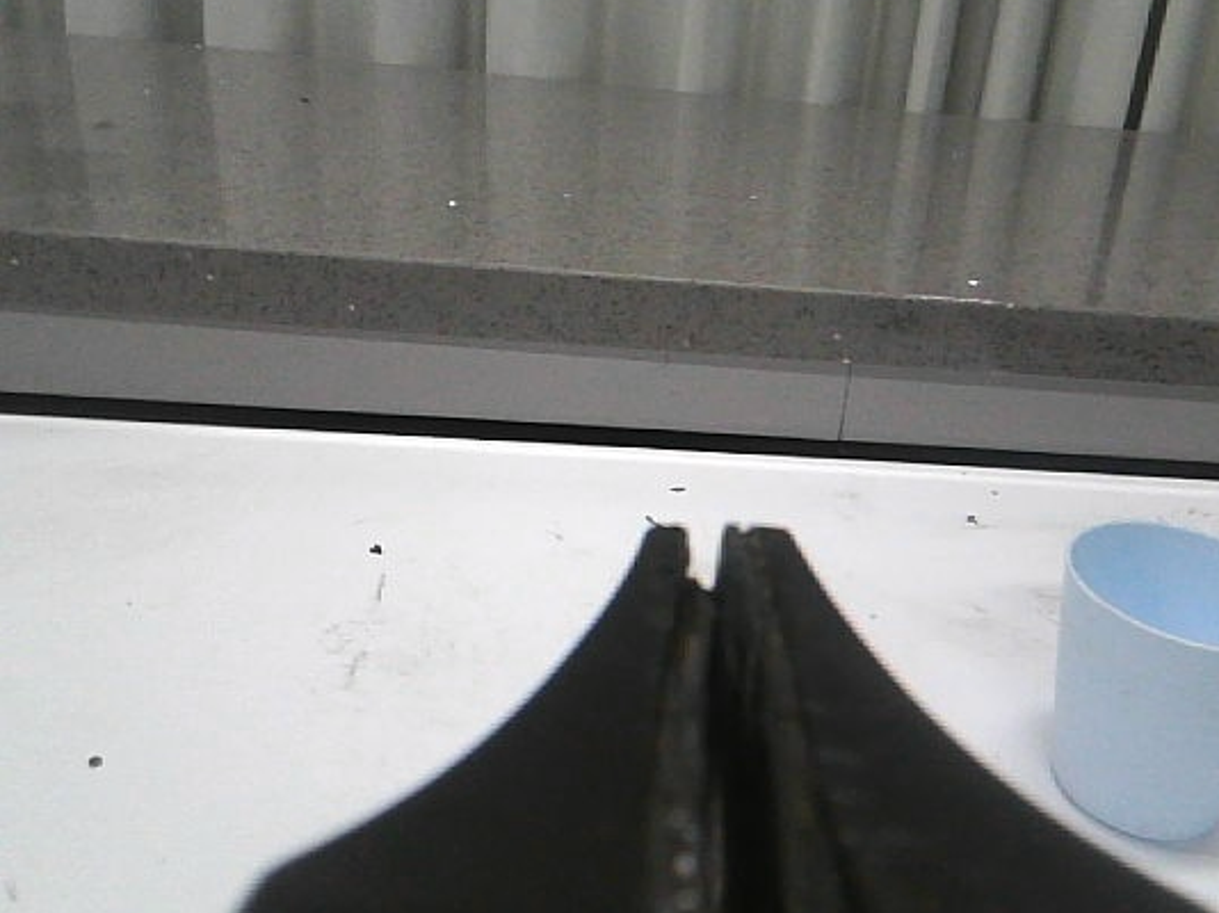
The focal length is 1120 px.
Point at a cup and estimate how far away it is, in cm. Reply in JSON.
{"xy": [1174, 679], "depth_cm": 33.8}
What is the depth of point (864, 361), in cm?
58.6
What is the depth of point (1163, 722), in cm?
34.6
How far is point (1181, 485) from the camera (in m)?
0.617
